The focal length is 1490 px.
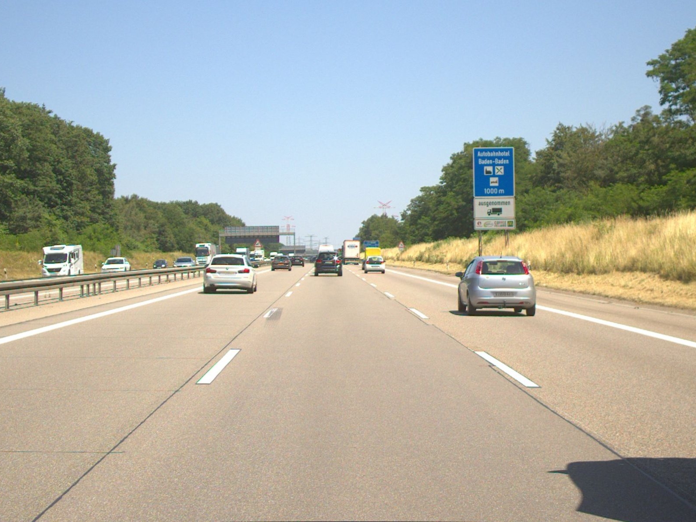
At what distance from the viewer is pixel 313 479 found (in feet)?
33.1

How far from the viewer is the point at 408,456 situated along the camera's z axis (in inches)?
442

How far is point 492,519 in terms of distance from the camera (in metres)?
8.67

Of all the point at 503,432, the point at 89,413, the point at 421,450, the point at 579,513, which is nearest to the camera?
the point at 579,513

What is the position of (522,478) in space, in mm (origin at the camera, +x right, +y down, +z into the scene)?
(1191, 1477, 10214)

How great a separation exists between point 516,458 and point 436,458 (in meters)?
0.61

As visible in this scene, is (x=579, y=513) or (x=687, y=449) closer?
(x=579, y=513)

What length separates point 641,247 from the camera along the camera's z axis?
63210mm

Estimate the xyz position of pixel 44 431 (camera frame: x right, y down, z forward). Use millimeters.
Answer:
(-2565, 1430, 12570)

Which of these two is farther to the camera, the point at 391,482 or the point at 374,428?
the point at 374,428

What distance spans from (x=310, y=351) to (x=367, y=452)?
11.2m

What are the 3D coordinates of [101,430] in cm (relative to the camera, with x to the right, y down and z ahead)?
(-209, 143, 1265)

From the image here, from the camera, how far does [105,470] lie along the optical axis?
10468mm

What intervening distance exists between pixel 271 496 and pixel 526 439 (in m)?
3.50

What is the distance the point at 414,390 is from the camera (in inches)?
654

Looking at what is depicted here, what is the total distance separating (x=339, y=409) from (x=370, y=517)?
233 inches

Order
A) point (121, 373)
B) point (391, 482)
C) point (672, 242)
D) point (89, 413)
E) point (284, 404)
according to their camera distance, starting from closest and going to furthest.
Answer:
point (391, 482) → point (89, 413) → point (284, 404) → point (121, 373) → point (672, 242)

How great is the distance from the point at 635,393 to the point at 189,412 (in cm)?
524

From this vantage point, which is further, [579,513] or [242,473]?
[242,473]

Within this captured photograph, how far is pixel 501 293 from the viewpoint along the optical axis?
115 ft

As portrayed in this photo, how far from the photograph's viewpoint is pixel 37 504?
9.02m

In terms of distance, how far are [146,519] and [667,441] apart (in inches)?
210

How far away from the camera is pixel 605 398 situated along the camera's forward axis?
15.9 meters
